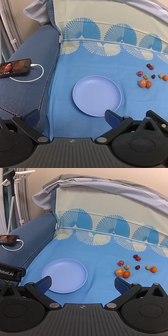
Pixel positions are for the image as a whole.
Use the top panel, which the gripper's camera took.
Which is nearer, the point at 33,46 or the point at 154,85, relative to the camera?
the point at 33,46

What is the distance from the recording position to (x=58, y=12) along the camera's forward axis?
1.796 ft

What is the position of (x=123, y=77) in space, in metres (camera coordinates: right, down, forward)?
(0.214, -0.037, 0.500)

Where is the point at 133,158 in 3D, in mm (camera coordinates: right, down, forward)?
(30, 41, 39)

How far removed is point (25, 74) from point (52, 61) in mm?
225

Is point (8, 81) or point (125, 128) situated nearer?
point (125, 128)

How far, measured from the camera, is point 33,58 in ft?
1.157

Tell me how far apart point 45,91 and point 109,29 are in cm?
60.2

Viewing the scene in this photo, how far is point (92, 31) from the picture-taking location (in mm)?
638

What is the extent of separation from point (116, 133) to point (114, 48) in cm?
70.0

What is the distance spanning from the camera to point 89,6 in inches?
20.77

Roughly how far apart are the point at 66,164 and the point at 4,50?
94.0cm

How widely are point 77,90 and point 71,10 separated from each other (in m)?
0.547

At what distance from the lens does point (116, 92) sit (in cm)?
41.9

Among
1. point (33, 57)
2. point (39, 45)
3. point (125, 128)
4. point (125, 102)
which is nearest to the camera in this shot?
point (125, 128)

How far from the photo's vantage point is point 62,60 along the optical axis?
575mm

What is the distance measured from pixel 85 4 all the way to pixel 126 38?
15.42 inches

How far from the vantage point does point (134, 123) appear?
8.6 cm

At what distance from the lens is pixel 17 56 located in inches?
13.33

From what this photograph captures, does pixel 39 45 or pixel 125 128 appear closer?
pixel 125 128

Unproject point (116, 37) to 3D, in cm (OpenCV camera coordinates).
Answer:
(25.4, -34.7, 66.8)

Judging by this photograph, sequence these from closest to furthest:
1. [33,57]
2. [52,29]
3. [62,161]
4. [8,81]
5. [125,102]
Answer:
1. [62,161]
2. [8,81]
3. [33,57]
4. [125,102]
5. [52,29]

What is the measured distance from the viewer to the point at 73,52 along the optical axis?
637mm
